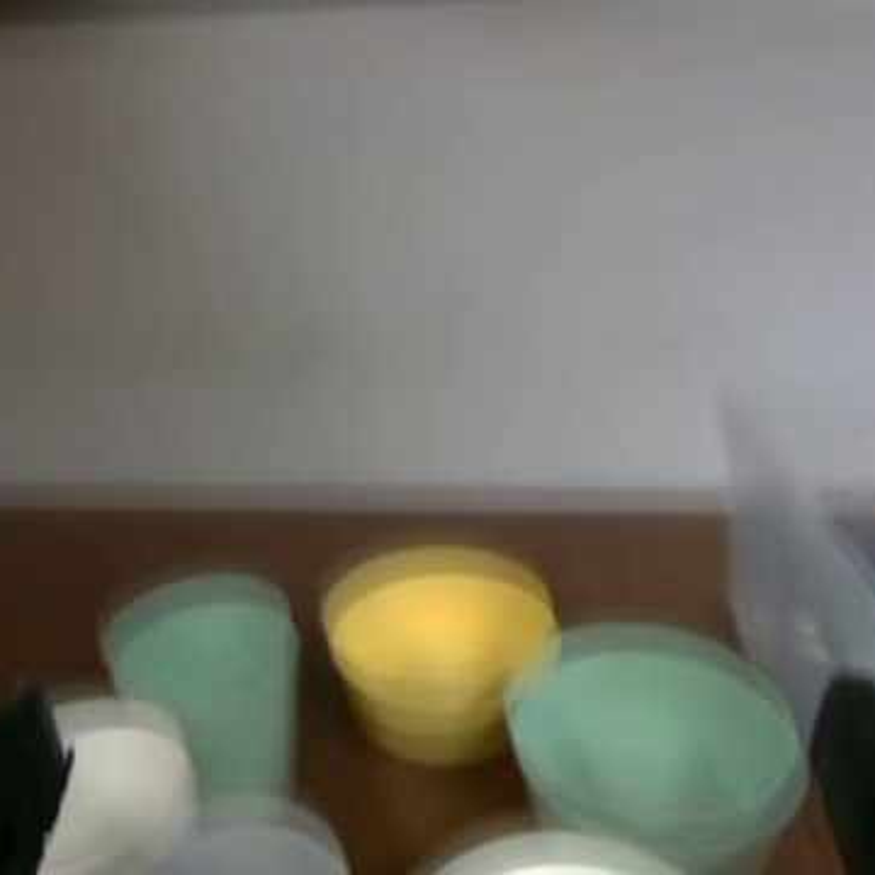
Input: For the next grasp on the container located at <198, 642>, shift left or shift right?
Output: left
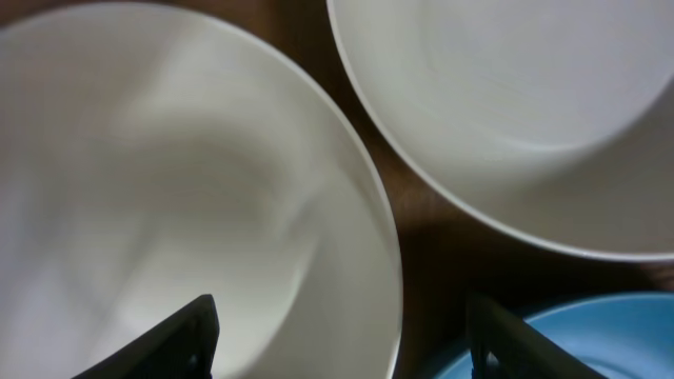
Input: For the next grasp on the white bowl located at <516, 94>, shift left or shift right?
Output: right
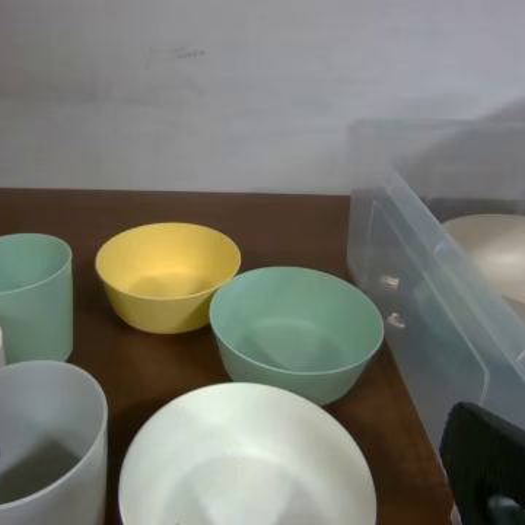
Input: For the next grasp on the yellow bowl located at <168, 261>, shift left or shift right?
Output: left
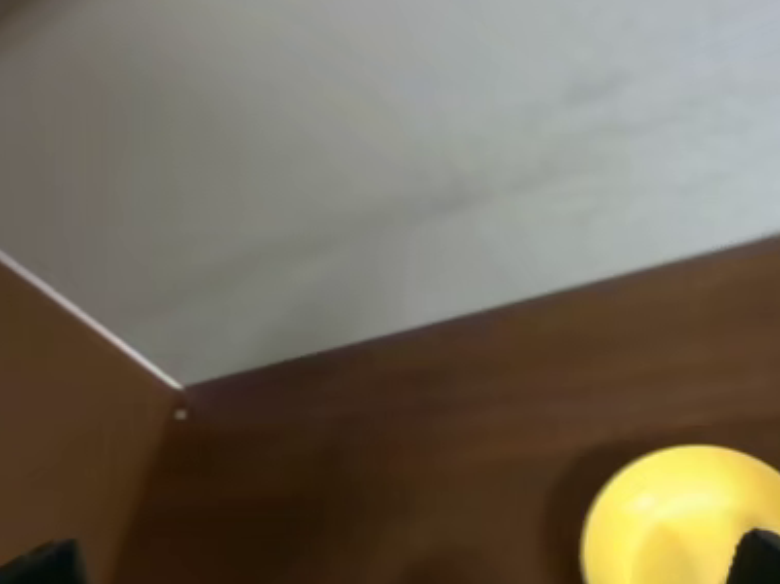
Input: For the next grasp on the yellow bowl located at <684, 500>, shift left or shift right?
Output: right
